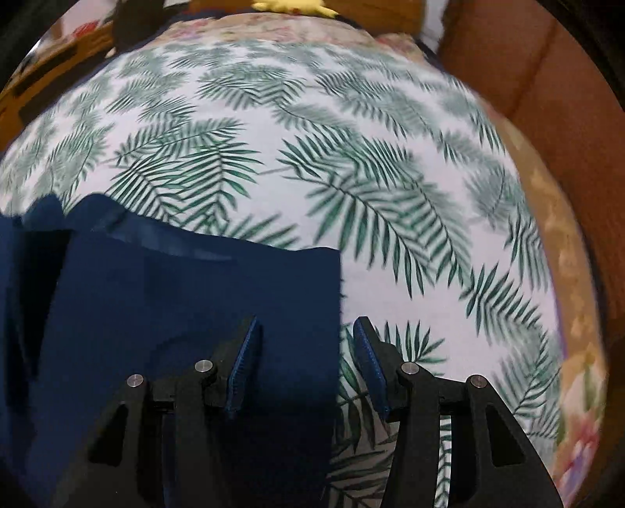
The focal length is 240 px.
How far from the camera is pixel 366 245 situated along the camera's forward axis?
0.556ft

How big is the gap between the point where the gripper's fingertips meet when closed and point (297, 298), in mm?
20

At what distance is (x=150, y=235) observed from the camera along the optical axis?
0.150 metres

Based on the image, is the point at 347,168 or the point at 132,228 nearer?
the point at 132,228

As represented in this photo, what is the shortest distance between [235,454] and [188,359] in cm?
6.0

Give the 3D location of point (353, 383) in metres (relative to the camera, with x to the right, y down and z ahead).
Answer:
(0.027, 0.072, 0.124)

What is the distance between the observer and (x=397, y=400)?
65 millimetres

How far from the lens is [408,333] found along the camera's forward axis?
14.4 cm

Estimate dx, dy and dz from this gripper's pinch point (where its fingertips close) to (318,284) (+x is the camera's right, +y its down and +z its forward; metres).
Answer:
(0.007, -0.021, 0.021)

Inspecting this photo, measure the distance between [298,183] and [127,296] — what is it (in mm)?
154

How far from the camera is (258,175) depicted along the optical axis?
0.631 feet

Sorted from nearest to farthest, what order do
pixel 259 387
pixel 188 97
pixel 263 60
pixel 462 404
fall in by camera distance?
pixel 462 404
pixel 259 387
pixel 188 97
pixel 263 60

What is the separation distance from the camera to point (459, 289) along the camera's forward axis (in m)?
0.163

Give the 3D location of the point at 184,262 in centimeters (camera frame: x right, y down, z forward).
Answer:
(-7.9, 0.2, 14.2)

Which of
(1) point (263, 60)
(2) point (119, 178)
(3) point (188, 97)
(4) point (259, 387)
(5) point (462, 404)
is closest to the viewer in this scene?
(5) point (462, 404)

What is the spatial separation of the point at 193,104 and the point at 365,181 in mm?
252

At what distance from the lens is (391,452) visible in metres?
0.102

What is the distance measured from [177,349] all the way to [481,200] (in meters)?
0.300

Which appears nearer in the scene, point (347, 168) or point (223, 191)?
point (223, 191)

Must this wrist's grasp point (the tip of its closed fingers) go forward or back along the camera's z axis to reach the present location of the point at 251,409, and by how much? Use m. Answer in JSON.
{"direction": "back", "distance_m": 0.020}

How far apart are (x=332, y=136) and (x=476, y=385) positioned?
0.798ft

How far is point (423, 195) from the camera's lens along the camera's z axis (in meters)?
0.204

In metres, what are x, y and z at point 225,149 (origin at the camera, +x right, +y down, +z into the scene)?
(-0.078, -0.106, 0.208)

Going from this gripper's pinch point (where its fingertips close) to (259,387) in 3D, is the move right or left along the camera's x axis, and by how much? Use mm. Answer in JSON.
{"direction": "left", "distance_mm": 26}

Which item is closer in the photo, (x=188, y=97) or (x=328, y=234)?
(x=328, y=234)

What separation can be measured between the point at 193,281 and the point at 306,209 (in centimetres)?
9.5

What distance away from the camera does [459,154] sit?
23.3 cm
